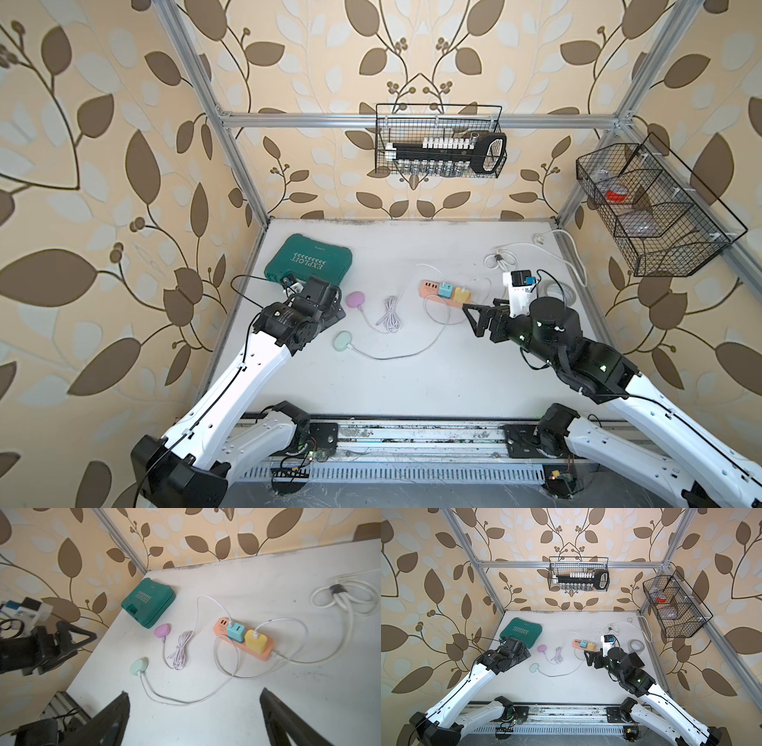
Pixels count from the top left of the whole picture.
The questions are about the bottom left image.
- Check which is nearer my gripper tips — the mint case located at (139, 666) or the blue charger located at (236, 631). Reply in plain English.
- Pretty sure it's the blue charger.
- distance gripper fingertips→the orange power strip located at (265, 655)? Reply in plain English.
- 0.268m away.
